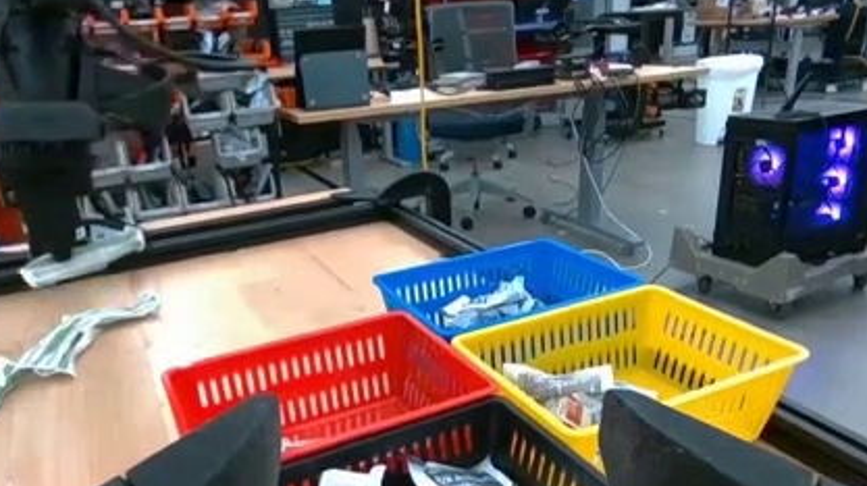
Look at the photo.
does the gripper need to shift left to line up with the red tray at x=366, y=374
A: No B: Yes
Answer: B
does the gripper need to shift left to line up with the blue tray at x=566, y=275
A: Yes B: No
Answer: B
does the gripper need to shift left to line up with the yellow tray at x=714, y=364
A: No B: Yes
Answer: A
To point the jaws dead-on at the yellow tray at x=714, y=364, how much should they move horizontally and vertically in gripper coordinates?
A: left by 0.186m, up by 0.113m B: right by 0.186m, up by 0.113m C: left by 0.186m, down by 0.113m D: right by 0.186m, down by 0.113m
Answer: D
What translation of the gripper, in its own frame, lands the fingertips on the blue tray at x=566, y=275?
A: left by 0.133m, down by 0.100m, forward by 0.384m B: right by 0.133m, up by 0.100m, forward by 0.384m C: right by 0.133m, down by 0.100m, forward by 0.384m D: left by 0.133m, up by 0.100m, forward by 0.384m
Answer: C
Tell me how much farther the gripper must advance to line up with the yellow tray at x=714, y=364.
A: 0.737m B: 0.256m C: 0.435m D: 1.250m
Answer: B
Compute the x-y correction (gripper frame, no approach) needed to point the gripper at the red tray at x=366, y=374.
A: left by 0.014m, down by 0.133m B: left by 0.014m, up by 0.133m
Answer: A
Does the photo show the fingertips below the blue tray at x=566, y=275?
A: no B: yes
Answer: B
